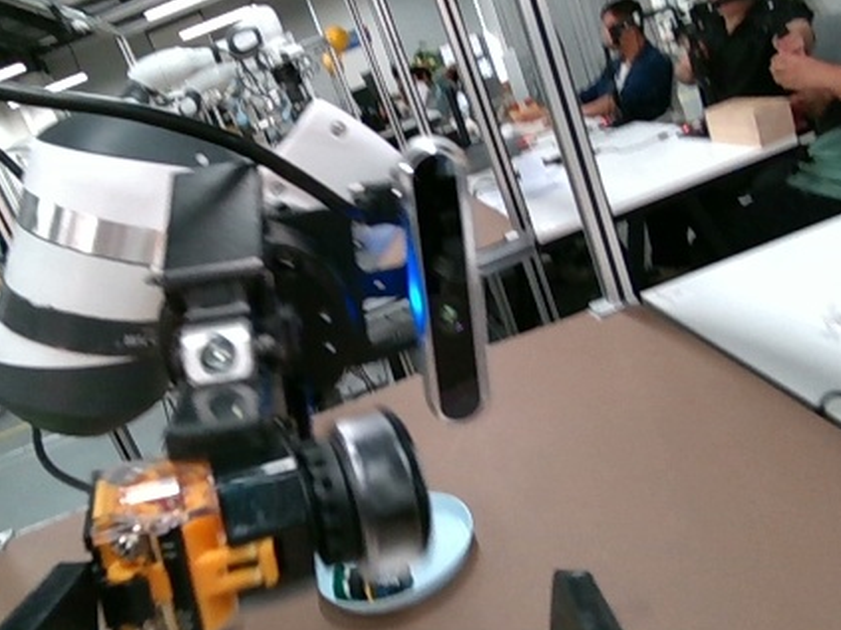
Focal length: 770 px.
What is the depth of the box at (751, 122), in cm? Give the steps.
Actual size ~ 24.2 cm
Edge pixels: (706, 122), (794, 122)
Size in pixels = 794 - 706 = 88 px
Depth = focal length * actual size / size in pixels = 770 * 24.2 / 88 = 211.8 cm
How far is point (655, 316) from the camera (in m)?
1.18
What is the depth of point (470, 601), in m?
0.74
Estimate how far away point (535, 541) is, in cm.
79.0
